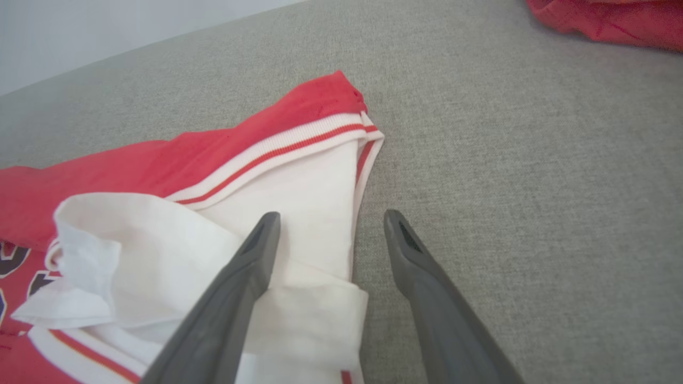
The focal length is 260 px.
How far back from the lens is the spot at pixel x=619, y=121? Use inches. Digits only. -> 4.9
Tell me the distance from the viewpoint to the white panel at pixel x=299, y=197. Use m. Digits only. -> 0.126
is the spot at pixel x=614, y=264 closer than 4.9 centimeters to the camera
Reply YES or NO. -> NO
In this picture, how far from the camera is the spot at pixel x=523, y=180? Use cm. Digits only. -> 11.8
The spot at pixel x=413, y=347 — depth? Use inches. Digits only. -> 3.7
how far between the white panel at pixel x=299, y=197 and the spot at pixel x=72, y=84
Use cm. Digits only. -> 31.4
